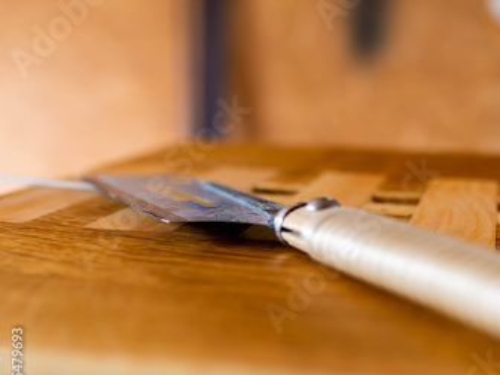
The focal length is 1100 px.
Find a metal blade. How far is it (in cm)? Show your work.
Pixel: (188, 200)
Edges: (84, 179), (276, 215)
Apparent size = sqrt((276 - 84)^2 + (215 - 179)^2) = 195 px
True size: about 10.4 cm
Depth = focal length * true size / apparent size = 1100 * 10.4 / 195 = 58.7 cm
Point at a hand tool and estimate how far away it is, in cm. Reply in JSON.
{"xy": [441, 274], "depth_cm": 43.0}
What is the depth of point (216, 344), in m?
0.427
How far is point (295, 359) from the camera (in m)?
0.418
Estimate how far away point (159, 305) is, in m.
0.456
